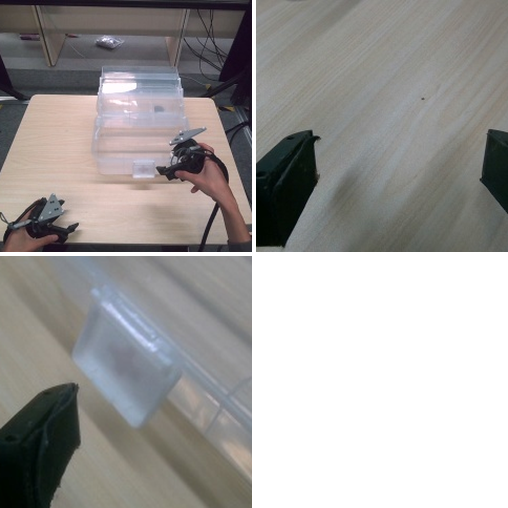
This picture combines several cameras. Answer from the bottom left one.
How far does the camera sit from the surface at 234,337? Answer in millimeters. A rough figure will do.
roughly 250 mm
Tell me the distance from the camera to the latch at 128,362. Answer in millimeters. A rough figure will do.
roughly 174 mm
How far does the camera sit from the surface at 7,458? Answer in millimeters. A rough figure will do.
roughly 68 mm
What's the depth of the surface at 121,321 in this frame? Answer in millimeters. A rough figure will do.
roughly 152 mm
does the surface at 63,444 sit closer to the lens than the surface at 123,431 does
Return a boolean.
true
